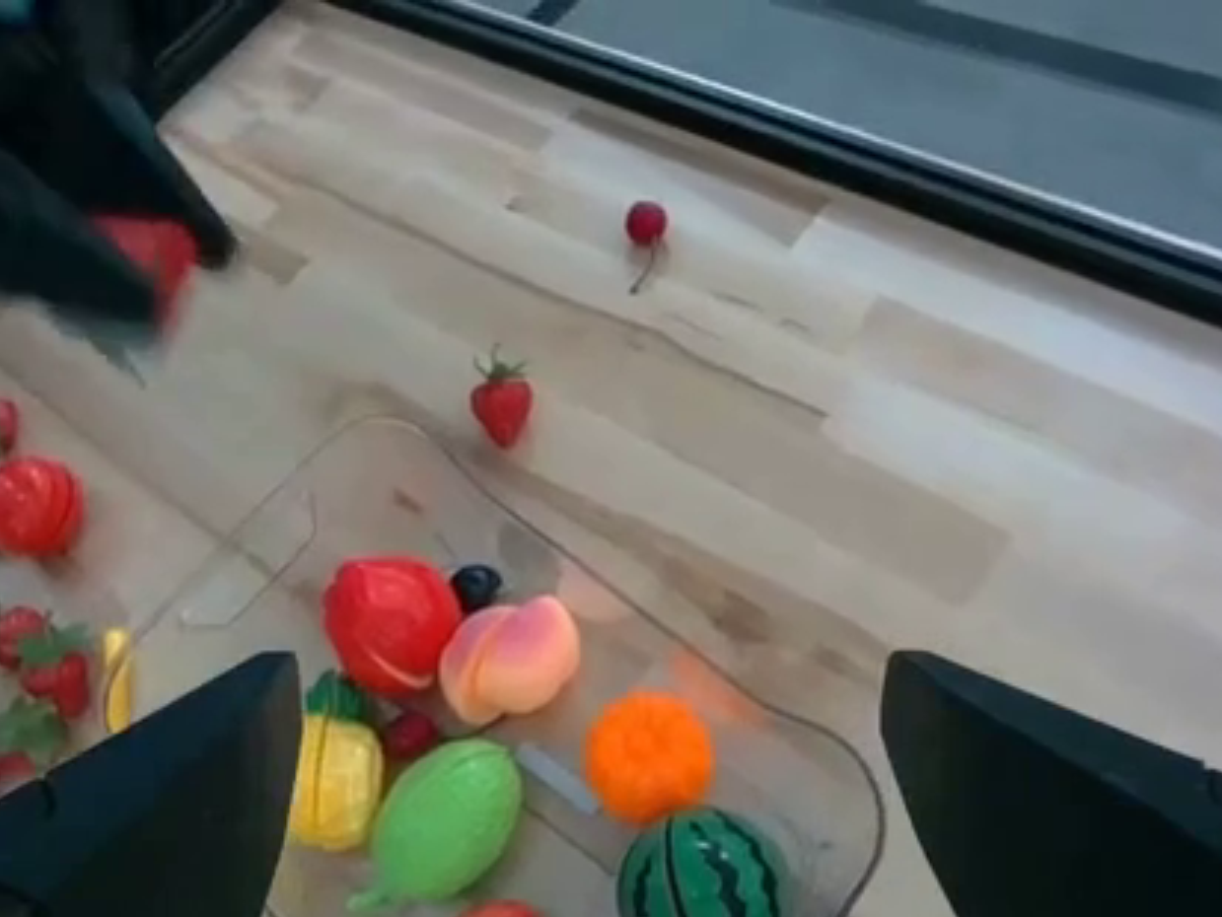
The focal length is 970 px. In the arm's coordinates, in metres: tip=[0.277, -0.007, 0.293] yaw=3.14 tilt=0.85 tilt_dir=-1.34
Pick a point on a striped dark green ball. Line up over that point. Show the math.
Striped dark green ball: at (702, 894)
Going straight down, the gripper lands at: (749, 903)
Gap right in the image ≈ -0.016 m
Gap up in the image ≈ 0.003 m
Image right, in the arm's axes = (cos(yaw), sin(yaw)) = (cos(3.14), sin(3.14)) = (-1.000, 0.002)
Image up, in the arm's axes = (-sin(yaw), cos(yaw)) = (-0.002, -1.000)
Move = gap right × image right + gap up × image up = -0.016 × (-1.000, 0.002) + 0.003 × (-0.002, -1.000) = (0.016, -0.003) m
Goal = tip + move = (0.277, -0.007) + (0.016, -0.003) = (0.293, -0.010) m
Distance to move = √(0.016² + (-0.003)²) = 0.016 m
Lined up before moving (within 0.02 m)? 0.016 < 0.02, so yes
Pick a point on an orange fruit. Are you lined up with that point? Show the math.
Orange fruit: at (643, 752)
Going straight down, the gripper lands at: (749, 903)
Gap right in the image ≈ -0.036 m
Gap up in the image ≈ 0.057 m
Image right, in the arm's axes = (cos(yaw), sin(yaw)) = (cos(3.14), sin(3.14)) = (-1.000, 0.002)
Image up, in the arm's axes = (-sin(yaw), cos(yaw)) = (-0.002, -1.000)
Move = gap right × image right + gap up × image up = -0.036 × (-1.000, 0.002) + 0.057 × (-0.002, -1.000) = (0.036, -0.057) m
Goal = tip + move = (0.277, -0.007) + (0.036, -0.057) = (0.313, -0.064) m
Distance to move = √(0.036² + (-0.057)²) = 0.067 m
Lined up (within 0.02 m)? 0.067 ≥ 0.02, so no
